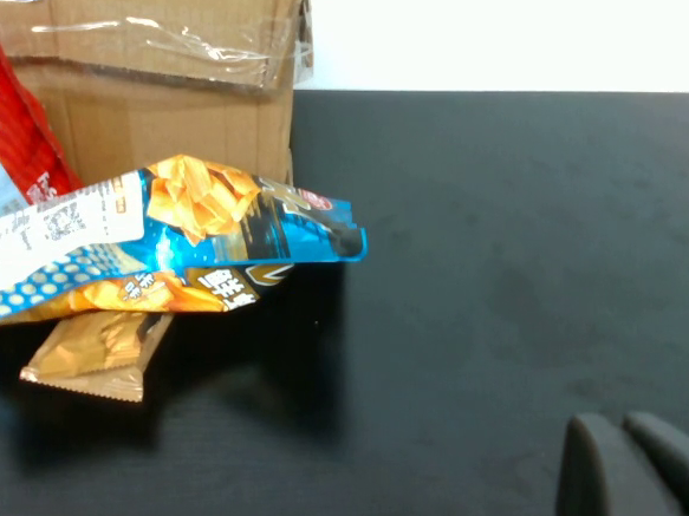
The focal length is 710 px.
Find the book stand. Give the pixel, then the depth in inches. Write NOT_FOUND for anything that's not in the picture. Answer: NOT_FOUND
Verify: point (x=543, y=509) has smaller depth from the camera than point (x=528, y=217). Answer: Yes
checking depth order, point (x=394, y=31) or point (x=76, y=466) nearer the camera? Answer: Point (x=76, y=466)
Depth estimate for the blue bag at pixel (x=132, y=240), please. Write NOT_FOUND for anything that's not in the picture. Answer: 14.4 inches
